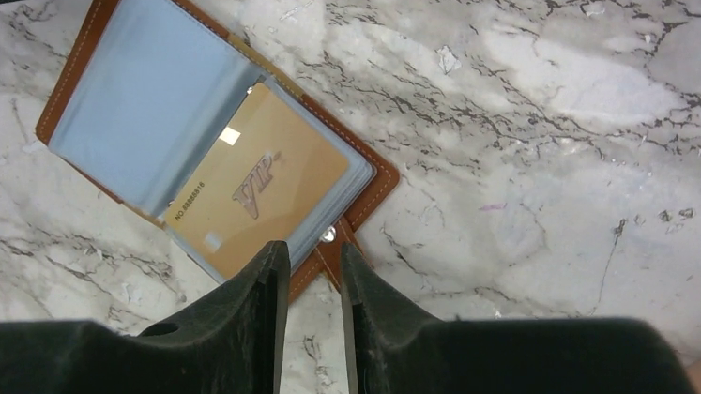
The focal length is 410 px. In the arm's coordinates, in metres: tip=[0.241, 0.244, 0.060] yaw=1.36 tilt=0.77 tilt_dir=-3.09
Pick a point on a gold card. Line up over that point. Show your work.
Gold card: at (267, 172)
Where the gripper would land: (336, 227)
Offset right in the picture ~ -0.030 m
Offset up in the picture ~ 0.025 m
Picture right, in the arm's axes = (cos(yaw), sin(yaw)) = (cos(1.36), sin(1.36)) = (0.209, 0.978)
Picture up, in the arm's axes = (-sin(yaw), cos(yaw)) = (-0.978, 0.209)
Move = offset right * picture right + offset up * picture up = -0.030 * (0.209, 0.978) + 0.025 * (-0.978, 0.209) = (-0.031, -0.024) m
Goal = tip + move = (0.241, 0.244) + (-0.031, -0.024) = (0.210, 0.220) m
Length of the move = sqrt((-0.031)**2 + (-0.024)**2) = 0.039 m
Lined up before moving (within 0.02 m)? 0.039 >= 0.02, so no
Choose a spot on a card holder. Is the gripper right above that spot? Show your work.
Card holder: at (146, 99)
Where the gripper would land: (336, 227)
Offset right in the picture ~ -0.094 m
Offset up in the picture ~ 0.060 m
Picture right, in the arm's axes = (cos(yaw), sin(yaw)) = (cos(1.36), sin(1.36)) = (0.209, 0.978)
Picture up, in the arm's axes = (-sin(yaw), cos(yaw)) = (-0.978, 0.209)
Move = offset right * picture right + offset up * picture up = -0.094 * (0.209, 0.978) + 0.060 * (-0.978, 0.209) = (-0.078, -0.079) m
Goal = tip + move = (0.241, 0.244) + (-0.078, -0.079) = (0.163, 0.165) m
Length of the move = sqrt((-0.078)**2 + (-0.079)**2) = 0.111 m
Lined up (within 0.02 m)? 0.111 >= 0.02, so no
